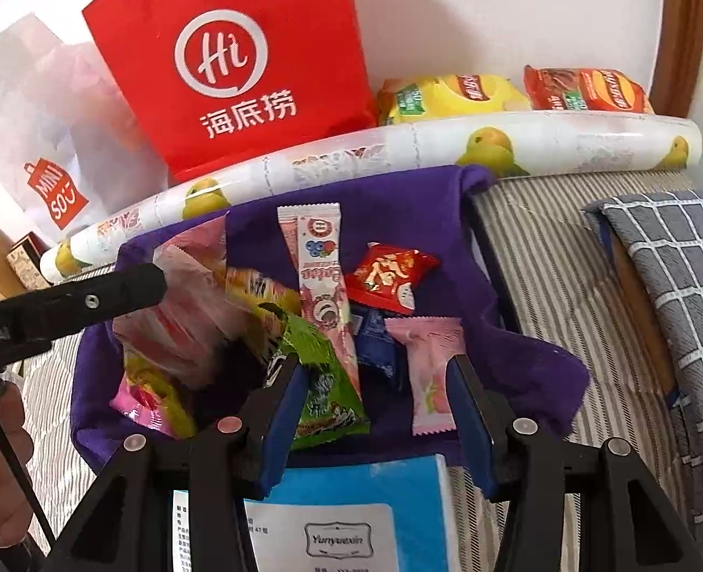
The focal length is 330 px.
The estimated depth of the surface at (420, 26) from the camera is 0.293 meters.
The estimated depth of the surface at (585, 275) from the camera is 0.208 meters.
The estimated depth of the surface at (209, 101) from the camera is 0.248 meters.
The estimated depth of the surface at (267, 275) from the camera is 0.265 meters.
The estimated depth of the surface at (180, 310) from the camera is 0.188 meters.
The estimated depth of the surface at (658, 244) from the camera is 0.161 meters.
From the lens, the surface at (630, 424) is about 0.141 meters away.
